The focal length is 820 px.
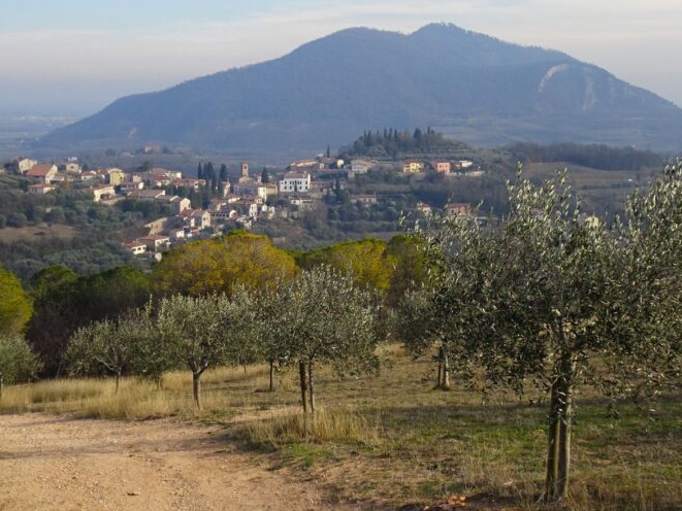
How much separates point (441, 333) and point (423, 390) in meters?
15.2

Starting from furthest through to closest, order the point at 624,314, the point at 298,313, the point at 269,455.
1. the point at 298,313
2. the point at 269,455
3. the point at 624,314

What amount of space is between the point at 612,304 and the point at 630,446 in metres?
6.18

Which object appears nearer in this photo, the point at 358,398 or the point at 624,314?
the point at 624,314

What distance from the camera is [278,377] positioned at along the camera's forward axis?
101 ft

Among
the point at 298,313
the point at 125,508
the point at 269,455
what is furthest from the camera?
the point at 298,313

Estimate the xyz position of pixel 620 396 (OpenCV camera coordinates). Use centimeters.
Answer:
(332, 167, 971)

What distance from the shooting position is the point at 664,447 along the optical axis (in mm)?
13856

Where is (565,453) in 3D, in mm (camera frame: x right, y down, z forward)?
(2814, 2480, 10278)

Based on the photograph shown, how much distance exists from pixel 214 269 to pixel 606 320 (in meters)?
44.0

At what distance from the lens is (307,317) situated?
19939 millimetres

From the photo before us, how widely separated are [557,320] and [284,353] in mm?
11436

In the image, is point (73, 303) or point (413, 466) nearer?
point (413, 466)

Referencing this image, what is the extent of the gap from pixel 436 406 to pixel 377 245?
35081 millimetres

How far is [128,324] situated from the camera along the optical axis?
106ft

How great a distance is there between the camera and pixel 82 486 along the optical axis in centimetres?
1426

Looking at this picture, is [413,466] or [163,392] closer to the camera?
[413,466]

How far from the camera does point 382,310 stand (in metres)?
39.4

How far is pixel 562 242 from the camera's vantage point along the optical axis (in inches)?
377

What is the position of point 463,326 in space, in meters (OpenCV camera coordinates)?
(1.49, 0.85, 9.94)

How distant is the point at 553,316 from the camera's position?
9315 millimetres

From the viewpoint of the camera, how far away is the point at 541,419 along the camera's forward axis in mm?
17264

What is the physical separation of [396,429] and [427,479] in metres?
4.60
